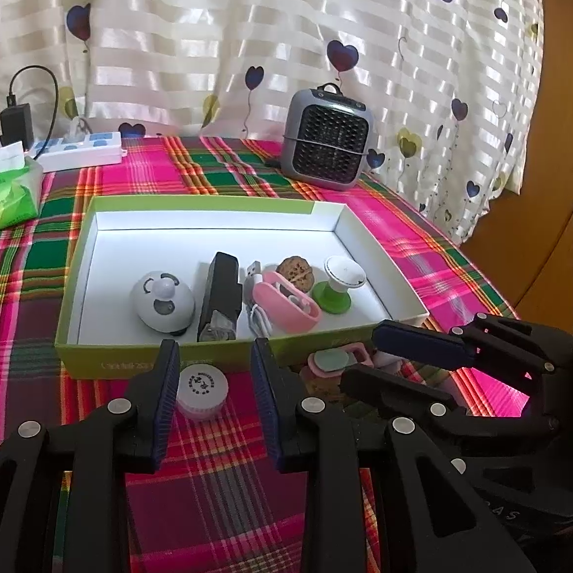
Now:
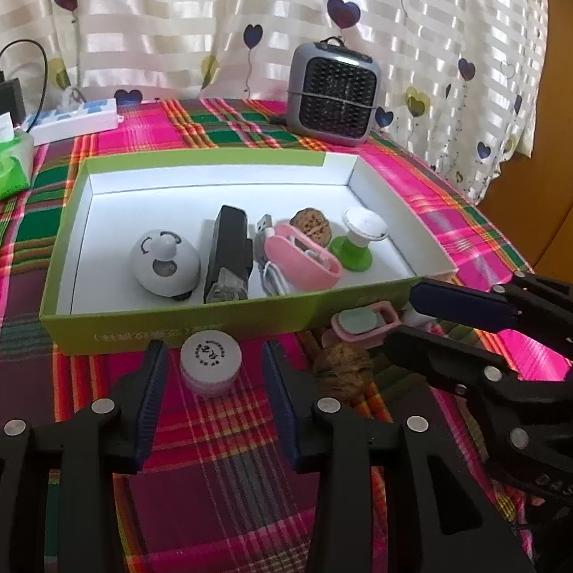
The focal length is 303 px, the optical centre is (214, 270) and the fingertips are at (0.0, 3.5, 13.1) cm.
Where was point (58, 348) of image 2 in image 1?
[66, 371]
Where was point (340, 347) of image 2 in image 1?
[313, 382]
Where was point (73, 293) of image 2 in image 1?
[80, 324]
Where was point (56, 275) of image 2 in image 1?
[68, 309]
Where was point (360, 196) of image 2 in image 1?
[345, 242]
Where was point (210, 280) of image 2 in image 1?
[203, 320]
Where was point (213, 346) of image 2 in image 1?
[204, 378]
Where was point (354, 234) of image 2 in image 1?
[334, 281]
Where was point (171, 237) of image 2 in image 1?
[170, 279]
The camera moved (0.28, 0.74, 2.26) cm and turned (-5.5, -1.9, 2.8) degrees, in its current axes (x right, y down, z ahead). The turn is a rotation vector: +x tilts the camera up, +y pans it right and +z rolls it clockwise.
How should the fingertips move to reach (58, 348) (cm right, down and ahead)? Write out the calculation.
Same point in image 1: (66, 371)
Lens distortion: noticeable, but triangulation still works here
Without the rotation = (66, 371) rotated by (5.5, 1.9, -2.8) degrees = (86, 345)
Disparity in x = 86 - 58 = 28 px
Pixels from centre = 86 - 214 = -128 px
Depth = (focal length * move right - pixels from centre * move ahead) / disparity = (303 * 0.28 - (-128) * 2.26) / 28 = (84.84 - (-289.28)) / 28 = 374.12 / 28 = 13.4 cm
Right of the camera ≈ -7.8 cm
Down from the camera ≈ 3.9 cm
Offset = (right, down, depth) - fingertips = (-7.8, 3.9, 13.4) - (0.0, 3.5, 13.1) = (-7.8, 0.4, 0.3) cm
Would the fingertips close on that exact spot? no
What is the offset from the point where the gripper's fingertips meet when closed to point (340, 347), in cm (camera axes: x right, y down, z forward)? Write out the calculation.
Same point in image 1: (313, 382)
Lens distortion: noticeable, but triangulation still works here
Without the rotation = (313, 382) rotated by (5.5, 1.9, -2.8) degrees = (326, 346)
Disparity in x = 326 - 340 = -14 px
Pixels from centre = 326 - 214 = 112 px
Depth = (focal length * move right - pixels from centre * move ahead) / disparity = (303 * 0.28 - 112 * 2.26) / (-14) = (84.84 - 253.12) / (-14) = -168.28 / (-14) = 12.0 cm
Right of the camera ≈ 5.5 cm
Down from the camera ≈ 3.3 cm
Offset = (right, down, depth) - fingertips = (5.5, 3.3, 12.0) - (0.0, 3.5, 13.1) = (5.5, -0.2, -1.1) cm
Would the fingertips close on that exact spot? no
